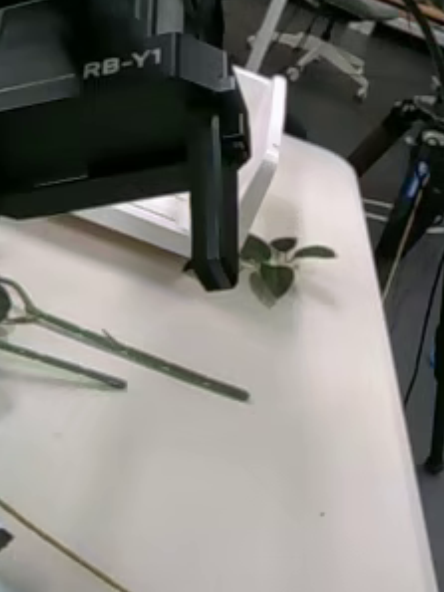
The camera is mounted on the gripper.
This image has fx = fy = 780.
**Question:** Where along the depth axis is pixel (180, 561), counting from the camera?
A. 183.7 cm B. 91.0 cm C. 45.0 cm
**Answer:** C

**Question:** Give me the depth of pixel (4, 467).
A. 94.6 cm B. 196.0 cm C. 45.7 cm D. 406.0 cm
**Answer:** C

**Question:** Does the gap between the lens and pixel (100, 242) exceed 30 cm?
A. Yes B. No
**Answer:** A

